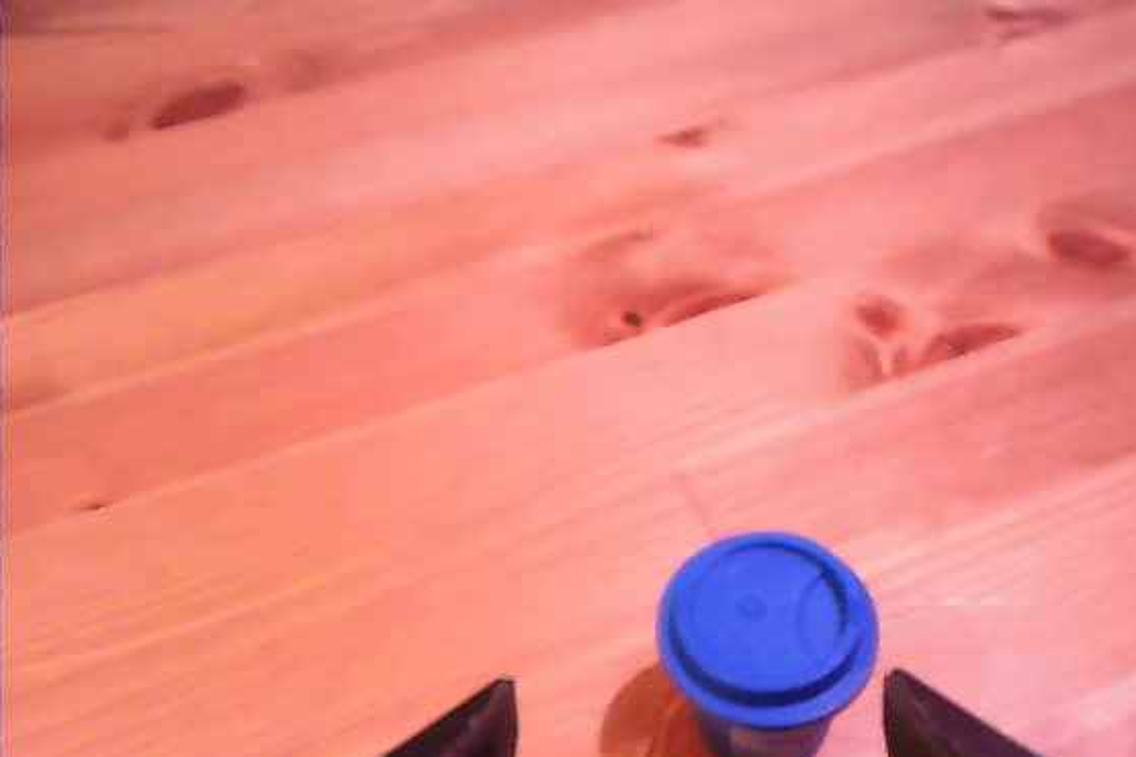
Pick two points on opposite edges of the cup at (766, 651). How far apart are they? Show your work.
Actual size: about 3.5 cm
Endpoints: (669, 582), (844, 706)
Size in the image = sqrt((844 - 669)^2 + (706 - 582)^2) = 214 px
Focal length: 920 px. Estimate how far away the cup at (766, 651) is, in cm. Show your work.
Distance from the camera = focal length * actual size / size in the image = 920 * 3.5 / 214 = 15.0 cm
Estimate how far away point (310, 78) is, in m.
0.368
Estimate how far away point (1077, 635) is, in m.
0.192
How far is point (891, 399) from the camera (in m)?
0.238
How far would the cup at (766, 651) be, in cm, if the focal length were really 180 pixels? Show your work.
Distance from the camera = focal length * actual size / size in the image = 180 * 3.5 / 214 = 2.9 cm
